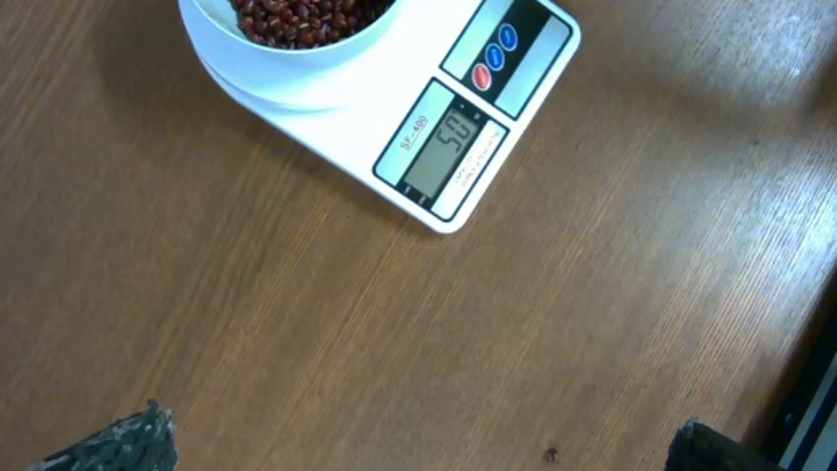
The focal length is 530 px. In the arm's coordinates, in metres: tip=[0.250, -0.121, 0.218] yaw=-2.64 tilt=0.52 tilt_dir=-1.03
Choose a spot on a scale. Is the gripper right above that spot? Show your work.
Scale: pixel (412, 112)
Going straight down, the gripper lands at: (435, 340)
Error right in the image ≈ -0.014 m
Error up in the image ≈ 0.134 m
Image right, in the arm's axes = (cos(yaw), sin(yaw)) = (cos(-2.64), sin(-2.64)) = (-0.877, -0.481)
Image up, in the arm's axes = (-sin(yaw), cos(yaw)) = (0.481, -0.877)
Move = error right × image right + error up × image up = -0.014 × (-0.877, -0.481) + 0.134 × (0.481, -0.877) = (0.077, -0.111) m
Target = tip + move = (0.250, -0.121) + (0.077, -0.111) = (0.327, -0.232) m
Distance to move = √(0.077² + (-0.111)²) = 0.135 m
Lined up (within 0.02 m)? 0.135 ≥ 0.02, so no
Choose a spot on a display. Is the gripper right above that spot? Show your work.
Display: pixel (448, 144)
Going straight down, the gripper lands at: (435, 340)
Error right in the image ≈ 0.007 m
Error up in the image ≈ 0.116 m
Image right, in the arm's axes = (cos(yaw), sin(yaw)) = (cos(-2.64), sin(-2.64)) = (-0.877, -0.481)
Image up, in the arm's axes = (-sin(yaw), cos(yaw)) = (0.481, -0.877)
Move = error right × image right + error up × image up = 0.007 × (-0.877, -0.481) + 0.116 × (0.481, -0.877) = (0.050, -0.105) m
Target = tip + move = (0.250, -0.121) + (0.050, -0.105) = (0.300, -0.226) m
Distance to move = √(0.050² + (-0.105)²) = 0.116 m
Lined up (within 0.02 m)? 0.116 ≥ 0.02, so no
